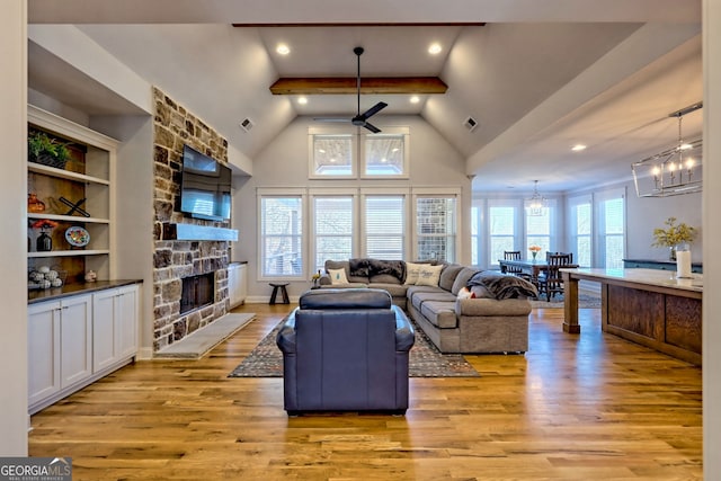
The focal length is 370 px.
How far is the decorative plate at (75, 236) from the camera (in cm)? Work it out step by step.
Edges: (64, 236), (90, 236)
Physical size: about 25.3 cm
Apparent size = 90 - 64 = 26 px
Distance from the camera = focal length * physical size / apparent size = 370 * 25.3 / 26 = 360.0 cm
